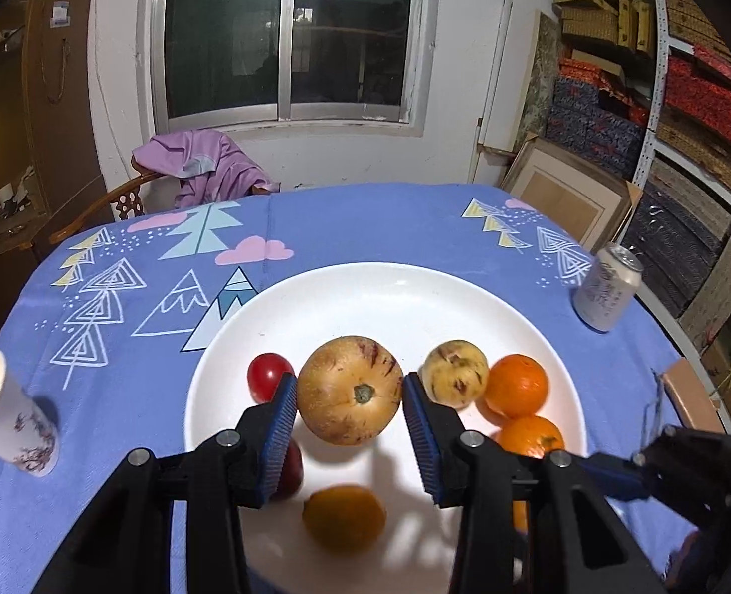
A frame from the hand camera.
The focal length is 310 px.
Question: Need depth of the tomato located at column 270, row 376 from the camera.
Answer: 171 millimetres

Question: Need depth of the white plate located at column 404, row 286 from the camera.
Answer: 262 millimetres

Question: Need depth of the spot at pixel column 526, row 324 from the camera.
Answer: 225 millimetres

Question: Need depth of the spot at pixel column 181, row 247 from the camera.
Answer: 315 millimetres

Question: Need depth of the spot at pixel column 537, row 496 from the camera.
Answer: 58 millimetres

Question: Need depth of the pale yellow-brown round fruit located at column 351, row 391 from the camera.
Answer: 107 millimetres

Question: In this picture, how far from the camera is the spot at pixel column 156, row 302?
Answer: 249 millimetres

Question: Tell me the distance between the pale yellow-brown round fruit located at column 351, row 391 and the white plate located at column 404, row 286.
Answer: 166 millimetres

